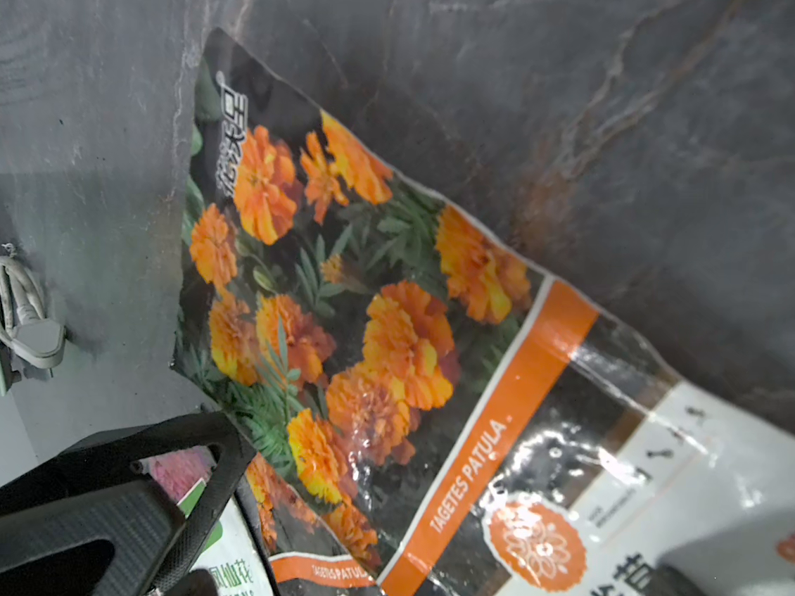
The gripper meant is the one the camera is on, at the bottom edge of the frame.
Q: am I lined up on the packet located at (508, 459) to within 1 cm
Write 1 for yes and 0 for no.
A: 0
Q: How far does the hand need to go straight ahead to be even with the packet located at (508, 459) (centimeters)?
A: 1.6 cm.
